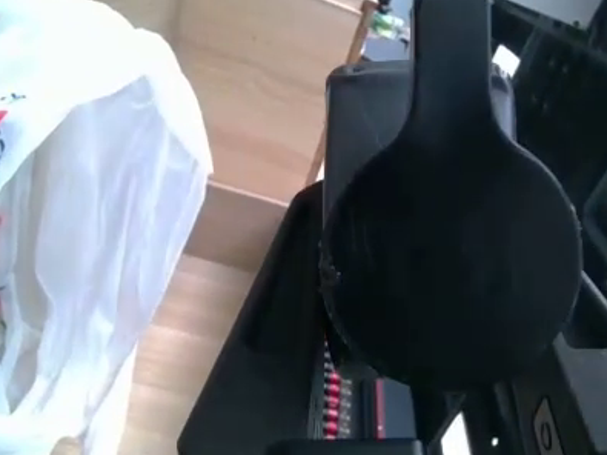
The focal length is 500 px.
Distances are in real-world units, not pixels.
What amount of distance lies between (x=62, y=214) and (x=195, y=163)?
0.13 m

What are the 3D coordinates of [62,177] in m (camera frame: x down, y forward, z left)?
(-0.042, 0.445, 0.201)

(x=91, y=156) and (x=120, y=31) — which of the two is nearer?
(x=120, y=31)

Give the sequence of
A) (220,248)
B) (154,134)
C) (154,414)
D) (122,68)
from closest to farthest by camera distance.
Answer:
(122,68), (154,134), (154,414), (220,248)

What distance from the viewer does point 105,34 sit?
33.2 centimetres

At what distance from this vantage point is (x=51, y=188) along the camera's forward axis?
17.53 inches

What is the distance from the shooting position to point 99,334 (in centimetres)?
50.3

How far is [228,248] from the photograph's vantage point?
86.9cm

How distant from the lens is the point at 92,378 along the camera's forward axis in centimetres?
50.0

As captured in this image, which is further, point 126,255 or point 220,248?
point 220,248

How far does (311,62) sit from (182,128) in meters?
0.41

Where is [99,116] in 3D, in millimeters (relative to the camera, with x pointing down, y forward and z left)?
(-92, 432, 166)

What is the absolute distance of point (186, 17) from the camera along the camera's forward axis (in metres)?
0.72

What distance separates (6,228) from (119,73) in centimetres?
19.6

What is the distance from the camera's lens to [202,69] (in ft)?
2.48

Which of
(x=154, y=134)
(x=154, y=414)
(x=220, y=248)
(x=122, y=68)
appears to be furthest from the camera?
(x=220, y=248)

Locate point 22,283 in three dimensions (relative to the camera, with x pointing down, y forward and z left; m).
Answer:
(0.049, 0.470, 0.246)

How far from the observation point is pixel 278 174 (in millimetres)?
822

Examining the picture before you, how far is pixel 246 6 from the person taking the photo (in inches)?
27.96

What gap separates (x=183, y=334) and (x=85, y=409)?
0.25 m

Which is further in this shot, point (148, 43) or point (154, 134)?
point (154, 134)

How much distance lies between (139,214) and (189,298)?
36.1cm

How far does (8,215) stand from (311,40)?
46.7cm
